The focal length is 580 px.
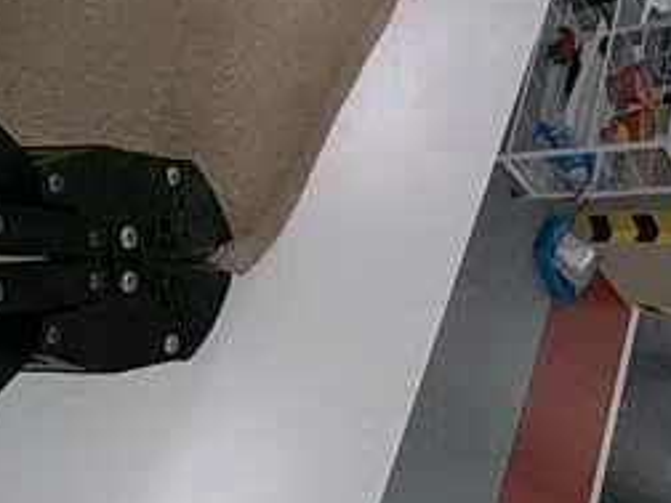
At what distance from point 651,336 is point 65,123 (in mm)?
3408

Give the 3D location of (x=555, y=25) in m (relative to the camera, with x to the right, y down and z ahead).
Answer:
(0.801, -0.828, 2.013)

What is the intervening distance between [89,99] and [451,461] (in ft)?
5.797

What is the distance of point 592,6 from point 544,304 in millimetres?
1236

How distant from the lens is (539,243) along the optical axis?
212.6 cm

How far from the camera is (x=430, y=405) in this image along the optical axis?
68.38 inches

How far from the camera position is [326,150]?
40.6cm

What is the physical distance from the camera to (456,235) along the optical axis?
498mm

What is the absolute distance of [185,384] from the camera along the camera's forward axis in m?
0.340

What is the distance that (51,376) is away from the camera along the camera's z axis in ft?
0.973

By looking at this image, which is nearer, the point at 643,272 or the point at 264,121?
the point at 264,121

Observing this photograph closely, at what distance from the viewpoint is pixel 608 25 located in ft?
7.746

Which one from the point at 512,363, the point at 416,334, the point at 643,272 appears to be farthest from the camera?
the point at 643,272

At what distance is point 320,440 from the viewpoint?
0.402 metres

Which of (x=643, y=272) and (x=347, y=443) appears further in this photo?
(x=643, y=272)

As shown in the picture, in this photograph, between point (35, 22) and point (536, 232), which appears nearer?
point (35, 22)

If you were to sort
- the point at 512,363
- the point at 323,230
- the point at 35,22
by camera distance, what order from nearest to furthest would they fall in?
the point at 35,22, the point at 323,230, the point at 512,363

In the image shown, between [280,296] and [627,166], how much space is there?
1603mm

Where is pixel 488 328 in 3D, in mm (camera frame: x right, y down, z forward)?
(532, 267, 1944)

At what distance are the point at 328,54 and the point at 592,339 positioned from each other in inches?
98.69

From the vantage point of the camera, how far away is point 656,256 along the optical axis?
2260 millimetres

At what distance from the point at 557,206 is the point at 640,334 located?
121.3 cm

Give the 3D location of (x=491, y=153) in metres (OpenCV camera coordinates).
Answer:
(0.148, -0.093, 0.531)
